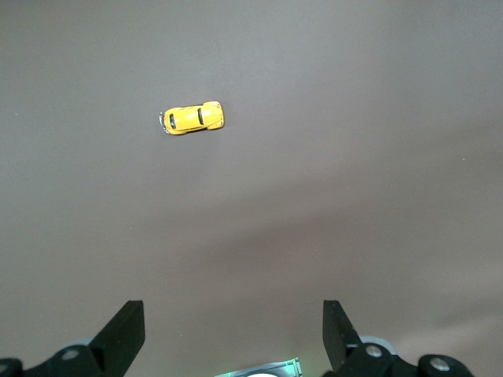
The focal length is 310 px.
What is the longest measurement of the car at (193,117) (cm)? about 11.7 centimetres
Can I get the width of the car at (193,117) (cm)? about 4.5 centimetres
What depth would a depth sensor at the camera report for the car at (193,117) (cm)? about 54.1 centimetres
